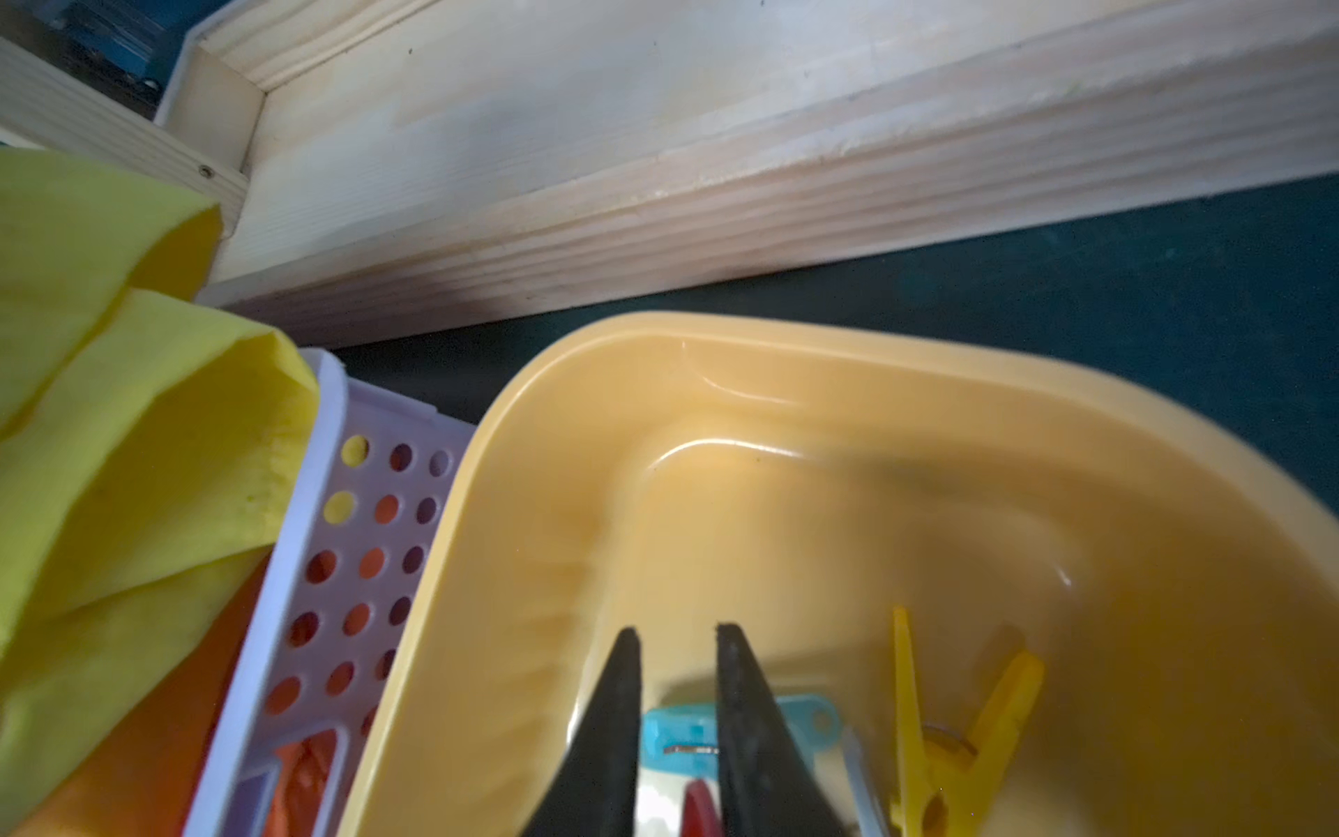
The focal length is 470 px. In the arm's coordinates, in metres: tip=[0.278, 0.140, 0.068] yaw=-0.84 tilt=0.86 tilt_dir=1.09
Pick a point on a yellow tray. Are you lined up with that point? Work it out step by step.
Yellow tray: pixel (725, 377)
Spot straight below the gripper: (741, 628)
Gap right in the picture: about 0.009 m (as if seen from straight overhead; perspective puts the point's pixel left of the landing spot)
Gap up in the picture: about 0.061 m
Picture right, in the arm's axes = (cos(yaw), sin(yaw)) = (cos(-0.84), sin(-0.84)) = (0.667, -0.745)
Picture up, in the arm's axes = (-sin(yaw), cos(yaw)) = (0.745, 0.667)
Move = gap right * picture right + gap up * picture up = 0.009 * (0.667, -0.745) + 0.061 * (0.745, 0.667) = (0.051, 0.034) m
Target = tip + move = (0.278, 0.140) + (0.051, 0.034) = (0.329, 0.174) m
Length of the move = sqrt(0.051^2 + 0.034^2) = 0.061 m
Lined up (within 0.02 m)? 0.061 >= 0.02, so no
